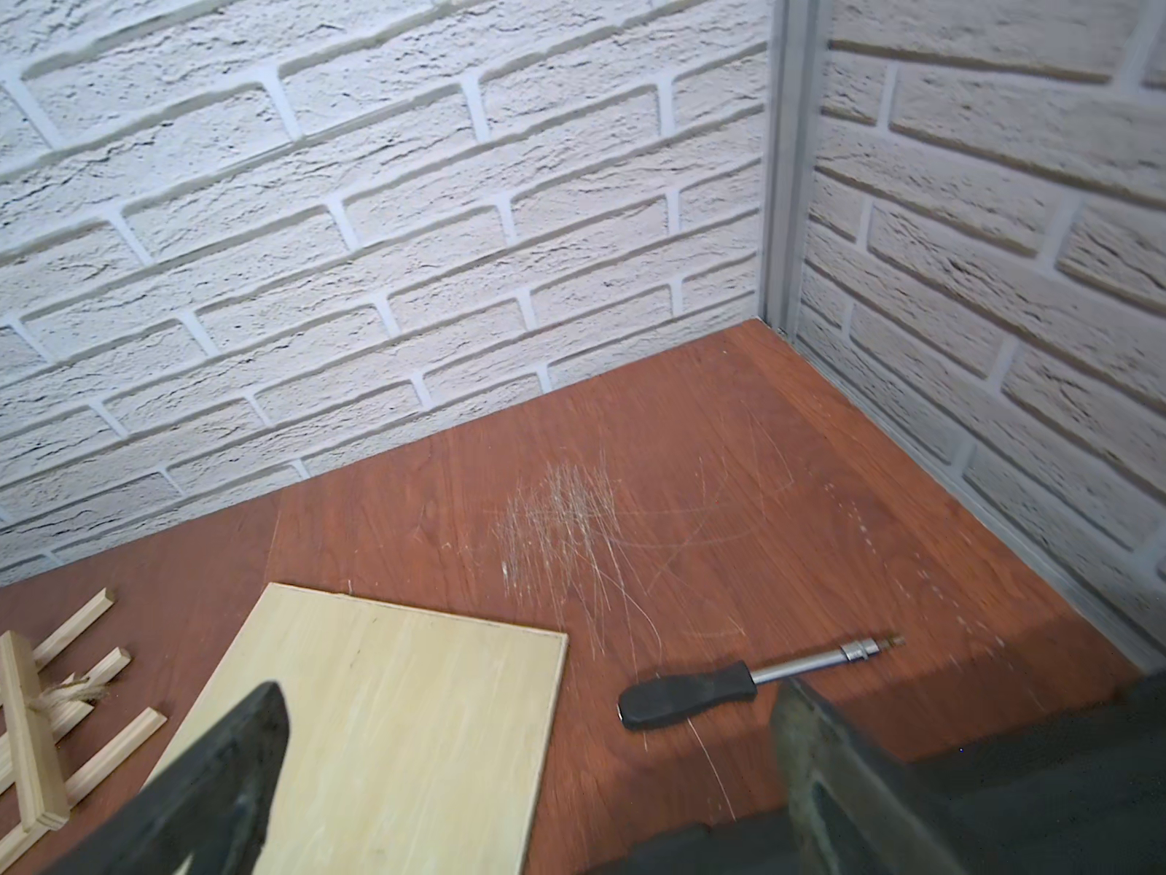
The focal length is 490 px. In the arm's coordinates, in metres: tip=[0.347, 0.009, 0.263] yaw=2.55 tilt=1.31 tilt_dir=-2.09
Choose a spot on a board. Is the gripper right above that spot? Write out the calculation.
Board: at (385, 720)
Going straight down, the gripper lands: below the image
Offset right in the image ≈ -0.176 m
Offset up in the image ≈ 0.097 m
Image right, in the arm's axes = (cos(yaw), sin(yaw)) = (cos(2.55), sin(2.55)) = (-0.830, 0.558)
Image up, in the arm's axes = (-sin(yaw), cos(yaw)) = (-0.558, -0.830)
Move = offset right × image right + offset up × image up = -0.176 × (-0.830, 0.558) + 0.097 × (-0.558, -0.830) = (0.092, -0.179) m
Target = tip + move = (0.347, 0.009) + (0.092, -0.179) = (0.439, -0.170) m
Distance to move = √(0.092² + (-0.179)²) = 0.201 m
Lined up (within 0.02 m)? 0.201 ≥ 0.02, so no
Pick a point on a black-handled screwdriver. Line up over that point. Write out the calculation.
Black-handled screwdriver: at (688, 694)
Going straight down, the gripper lands: below the image
Offset right in the image ≈ 0.039 m
Offset up in the image ≈ 0.091 m
Image right, in the arm's axes = (cos(yaw), sin(yaw)) = (cos(2.55), sin(2.55)) = (-0.830, 0.558)
Image up, in the arm's axes = (-sin(yaw), cos(yaw)) = (-0.558, -0.830)
Move = offset right × image right + offset up × image up = 0.039 × (-0.830, 0.558) + 0.091 × (-0.558, -0.830) = (-0.083, -0.054) m
Target = tip + move = (0.347, 0.009) + (-0.083, -0.054) = (0.264, -0.045) m
Distance to move = √((-0.083)² + (-0.054)²) = 0.099 m
Lined up before moving (within 0.02 m)? 0.099 ≥ 0.02, so no
